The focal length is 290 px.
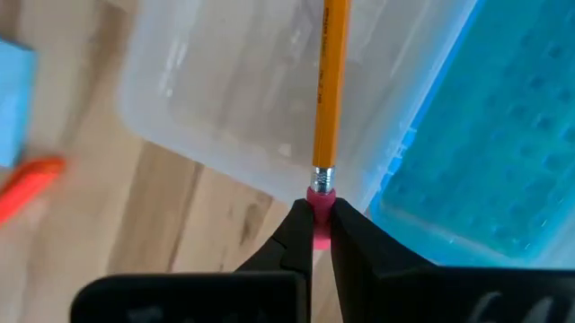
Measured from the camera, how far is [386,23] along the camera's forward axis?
157 mm

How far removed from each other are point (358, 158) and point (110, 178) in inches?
6.27

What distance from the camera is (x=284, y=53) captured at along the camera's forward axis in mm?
164

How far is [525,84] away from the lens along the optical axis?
0.162 metres

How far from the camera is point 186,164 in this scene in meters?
0.183

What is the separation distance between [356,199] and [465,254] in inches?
3.22

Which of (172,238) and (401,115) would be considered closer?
(401,115)

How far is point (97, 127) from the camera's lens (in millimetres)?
180

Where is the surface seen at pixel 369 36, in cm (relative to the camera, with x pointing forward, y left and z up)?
(15.9, -4.3, 7.0)

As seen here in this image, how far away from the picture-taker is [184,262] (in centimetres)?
20.0

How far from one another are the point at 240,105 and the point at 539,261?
21.3 centimetres

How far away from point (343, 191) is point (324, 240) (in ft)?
0.288

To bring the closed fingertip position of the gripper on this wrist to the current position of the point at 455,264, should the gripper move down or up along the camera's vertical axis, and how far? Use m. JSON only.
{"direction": "down", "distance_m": 0.048}

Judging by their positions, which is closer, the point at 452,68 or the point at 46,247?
the point at 452,68

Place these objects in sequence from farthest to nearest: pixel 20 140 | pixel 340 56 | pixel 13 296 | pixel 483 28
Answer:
pixel 13 296
pixel 20 140
pixel 483 28
pixel 340 56

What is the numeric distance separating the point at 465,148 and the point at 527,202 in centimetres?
5.4

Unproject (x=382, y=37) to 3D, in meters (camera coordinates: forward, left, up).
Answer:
(0.159, -0.050, 0.069)

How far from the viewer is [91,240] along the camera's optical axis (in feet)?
0.657

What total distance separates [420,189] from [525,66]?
88mm

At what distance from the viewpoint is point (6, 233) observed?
7.96 inches

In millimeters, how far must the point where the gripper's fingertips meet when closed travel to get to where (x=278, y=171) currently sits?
75

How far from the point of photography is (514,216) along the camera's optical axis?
0.588 feet

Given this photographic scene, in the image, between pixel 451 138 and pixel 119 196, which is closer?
pixel 451 138

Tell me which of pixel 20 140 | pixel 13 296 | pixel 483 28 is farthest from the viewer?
pixel 13 296

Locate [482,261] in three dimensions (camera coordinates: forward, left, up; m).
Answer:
(0.188, -0.125, -0.064)

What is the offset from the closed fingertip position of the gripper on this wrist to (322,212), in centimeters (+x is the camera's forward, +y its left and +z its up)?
(-1.4, 0.1, 0.2)

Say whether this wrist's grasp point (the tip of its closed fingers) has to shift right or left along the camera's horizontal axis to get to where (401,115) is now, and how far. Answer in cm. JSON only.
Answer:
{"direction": "right", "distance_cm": 5.3}
